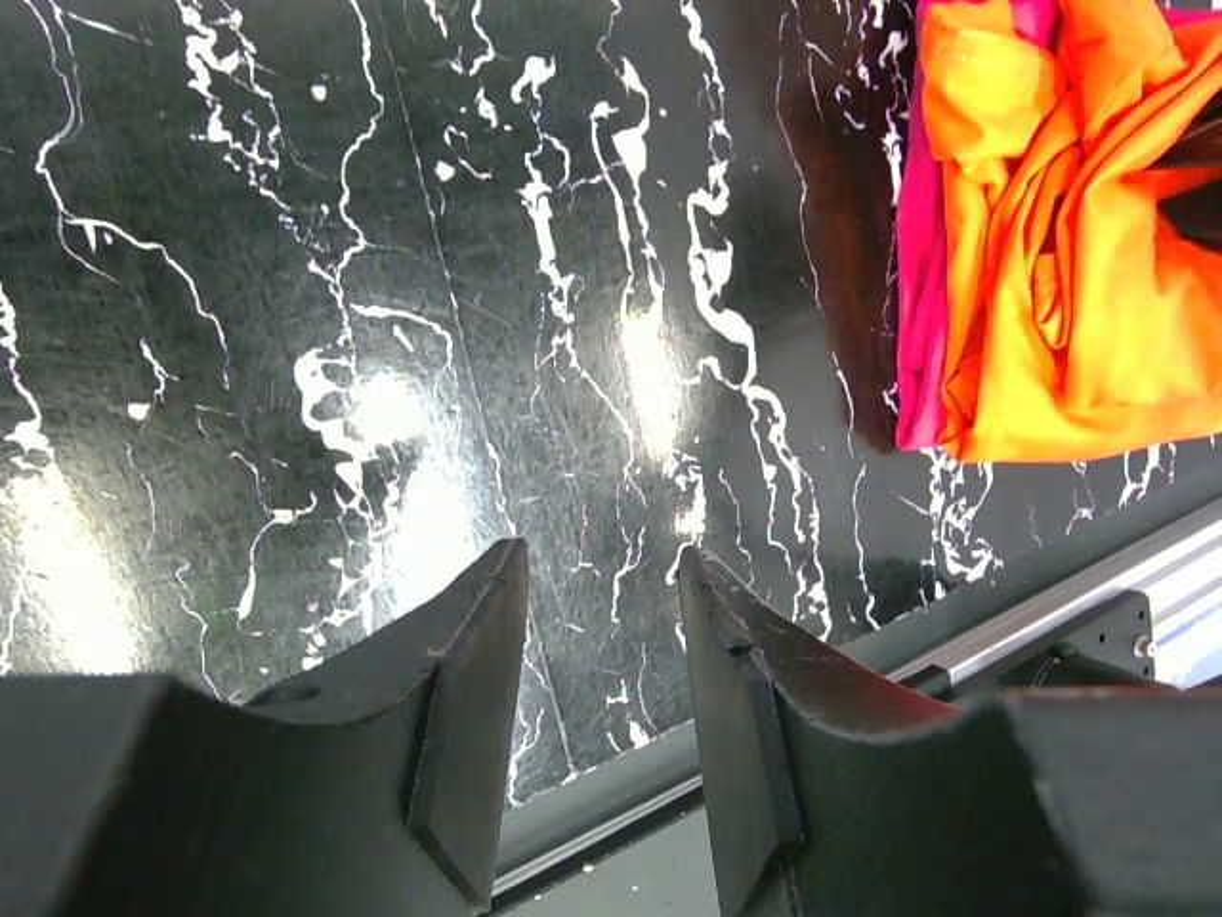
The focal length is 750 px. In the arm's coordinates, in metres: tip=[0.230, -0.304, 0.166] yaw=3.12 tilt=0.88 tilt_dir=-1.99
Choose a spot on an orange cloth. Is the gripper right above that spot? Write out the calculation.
Orange cloth: pixel (1083, 335)
Spot straight below the gripper: (438, 487)
Error right in the picture: about 0.251 m
Error up in the picture: about 0.065 m
Picture right, in the arm's axes = (cos(yaw), sin(yaw)) = (cos(3.12), sin(3.12)) = (-1.000, 0.022)
Picture up, in the arm's axes = (-sin(yaw), cos(yaw)) = (-0.022, -1.000)
Move = error right * picture right + error up * picture up = 0.251 * (-1.000, 0.022) + 0.065 * (-0.022, -1.000) = (-0.252, -0.059) m
Target = tip + move = (0.230, -0.304) + (-0.252, -0.059) = (-0.022, -0.363) m
Length of the move = sqrt((-0.252)^2 + (-0.059)^2) = 0.259 m
Lined up (within 0.02 m)? 0.259 >= 0.02, so no
